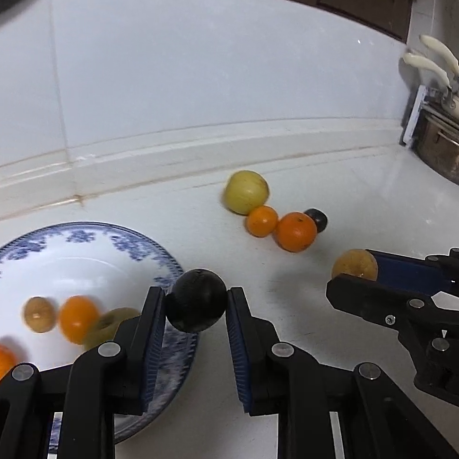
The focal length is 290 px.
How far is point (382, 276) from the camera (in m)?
0.137
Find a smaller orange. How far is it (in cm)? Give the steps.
Pixel: (263, 219)
Opposite edges: (250, 233), (273, 209)
Size in pixels = √((273 − 250)² + (233 − 209)²) = 33 px
Actual size ≈ 3.4 cm
Distance = focal length × actual size ÷ size in pixels = 290 × 3.4 ÷ 33 = 29.9 cm
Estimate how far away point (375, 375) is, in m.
0.060
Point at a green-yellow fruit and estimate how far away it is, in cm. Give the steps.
Pixel: (246, 192)
Opposite edges: (236, 212), (256, 172)
Size in pixels = √((256 − 236)² + (212 − 172)²) = 45 px
Actual size ≈ 4.9 cm
Distance = focal length × actual size ÷ size in pixels = 290 × 4.9 ÷ 45 = 31.6 cm
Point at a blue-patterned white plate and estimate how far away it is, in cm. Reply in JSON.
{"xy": [110, 264], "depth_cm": 25.3}
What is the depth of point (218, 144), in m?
0.375
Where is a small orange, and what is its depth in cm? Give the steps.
Pixel: (297, 228)
Opposite edges: (286, 250), (304, 214)
Size in pixels = √((304 − 286)² + (250 − 214)²) = 40 px
Actual size ≈ 4.0 cm
Distance = focal length × actual size ÷ size in pixels = 290 × 4.0 ÷ 40 = 29.0 cm
